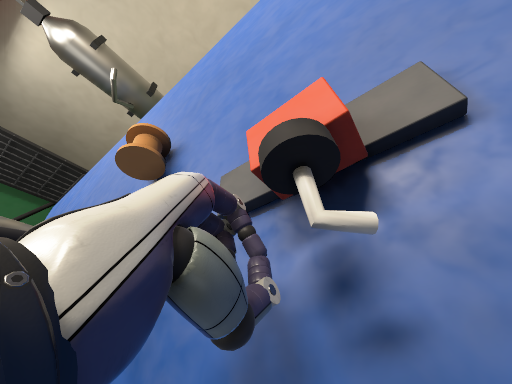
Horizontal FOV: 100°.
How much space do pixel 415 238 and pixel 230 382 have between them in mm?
186

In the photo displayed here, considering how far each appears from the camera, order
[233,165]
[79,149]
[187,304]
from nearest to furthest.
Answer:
[187,304]
[233,165]
[79,149]

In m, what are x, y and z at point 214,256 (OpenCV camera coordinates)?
(-0.016, 0.025, 0.083)

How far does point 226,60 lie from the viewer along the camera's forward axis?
68.5 cm

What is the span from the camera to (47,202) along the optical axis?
11.364ft

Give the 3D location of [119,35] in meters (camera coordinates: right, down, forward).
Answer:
(-2.479, -2.842, 3.909)

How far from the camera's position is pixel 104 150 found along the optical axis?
18.611 ft

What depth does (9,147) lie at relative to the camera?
255.0 cm

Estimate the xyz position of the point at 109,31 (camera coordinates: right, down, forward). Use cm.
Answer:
(-262.2, -287.3, 385.3)

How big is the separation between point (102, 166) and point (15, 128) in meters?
6.30

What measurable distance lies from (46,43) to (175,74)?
220.6 cm

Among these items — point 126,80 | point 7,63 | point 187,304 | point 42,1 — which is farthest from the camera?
point 7,63

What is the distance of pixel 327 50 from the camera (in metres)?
0.35

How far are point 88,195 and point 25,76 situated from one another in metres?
5.51

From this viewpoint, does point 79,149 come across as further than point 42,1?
Yes

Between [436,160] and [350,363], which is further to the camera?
[436,160]

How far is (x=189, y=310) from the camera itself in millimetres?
80

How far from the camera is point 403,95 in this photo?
195mm

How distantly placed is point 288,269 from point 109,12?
5306 millimetres

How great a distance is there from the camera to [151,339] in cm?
26.3

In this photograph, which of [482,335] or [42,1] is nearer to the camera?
[482,335]

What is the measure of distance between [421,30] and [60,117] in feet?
22.18

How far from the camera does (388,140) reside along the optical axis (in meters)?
0.19
